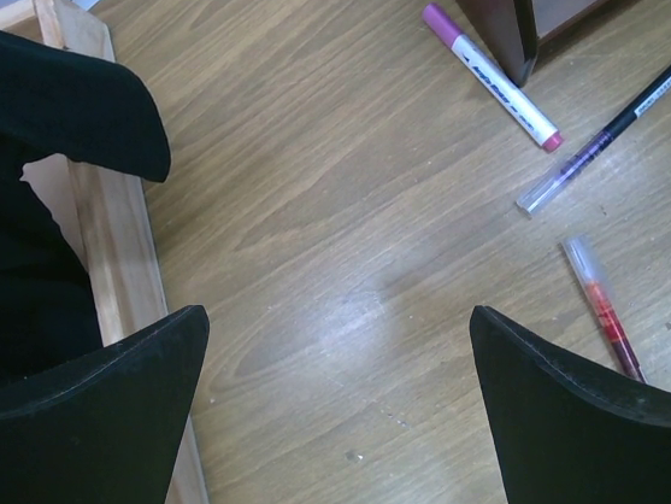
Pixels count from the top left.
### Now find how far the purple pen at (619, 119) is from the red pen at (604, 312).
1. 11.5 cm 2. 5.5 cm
1

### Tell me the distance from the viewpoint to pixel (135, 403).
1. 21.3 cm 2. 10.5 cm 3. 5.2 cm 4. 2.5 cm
2

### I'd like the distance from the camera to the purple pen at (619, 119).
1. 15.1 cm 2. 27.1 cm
2

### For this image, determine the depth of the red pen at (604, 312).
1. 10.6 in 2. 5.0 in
1

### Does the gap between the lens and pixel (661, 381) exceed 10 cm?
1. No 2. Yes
2

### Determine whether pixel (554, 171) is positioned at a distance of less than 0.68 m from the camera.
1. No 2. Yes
2

